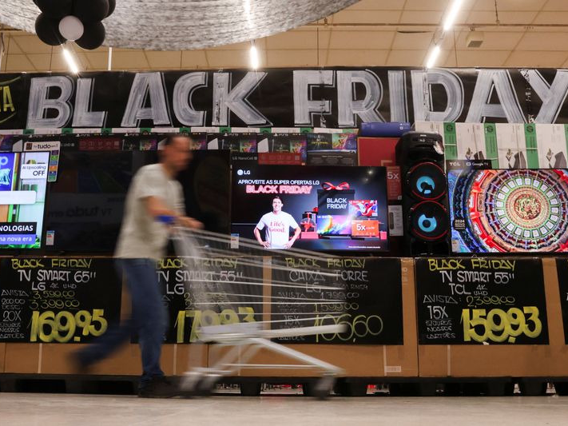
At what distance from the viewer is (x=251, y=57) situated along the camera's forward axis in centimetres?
724

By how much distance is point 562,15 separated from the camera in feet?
22.8

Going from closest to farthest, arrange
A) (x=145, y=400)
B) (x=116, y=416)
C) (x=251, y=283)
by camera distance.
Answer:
(x=116, y=416) → (x=145, y=400) → (x=251, y=283)

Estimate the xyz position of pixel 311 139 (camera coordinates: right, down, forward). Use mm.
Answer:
(251, -678, 5008)

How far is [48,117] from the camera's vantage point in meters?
5.26

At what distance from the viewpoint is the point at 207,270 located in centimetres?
278

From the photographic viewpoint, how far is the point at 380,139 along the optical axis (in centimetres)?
474

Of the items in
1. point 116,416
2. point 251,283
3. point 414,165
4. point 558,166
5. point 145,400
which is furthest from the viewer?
point 558,166

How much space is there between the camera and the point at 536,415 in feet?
6.93

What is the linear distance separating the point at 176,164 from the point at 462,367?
7.13ft

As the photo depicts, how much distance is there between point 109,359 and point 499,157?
3.64 m

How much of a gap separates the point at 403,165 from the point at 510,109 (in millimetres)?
1701

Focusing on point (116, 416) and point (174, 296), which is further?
point (174, 296)

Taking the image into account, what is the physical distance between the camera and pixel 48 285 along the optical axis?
3.70m

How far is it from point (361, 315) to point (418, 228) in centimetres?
83

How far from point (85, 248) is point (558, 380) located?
341cm

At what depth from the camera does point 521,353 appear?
344cm

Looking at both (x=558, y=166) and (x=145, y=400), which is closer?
(x=145, y=400)

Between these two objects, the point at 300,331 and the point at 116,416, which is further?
the point at 300,331

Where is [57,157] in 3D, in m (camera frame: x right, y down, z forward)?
(-1.98, -0.49, 4.79)

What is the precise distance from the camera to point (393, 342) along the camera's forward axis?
3450 mm

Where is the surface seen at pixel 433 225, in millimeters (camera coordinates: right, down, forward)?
(1087, 93, 3930)

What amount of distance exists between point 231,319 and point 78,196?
7.25ft
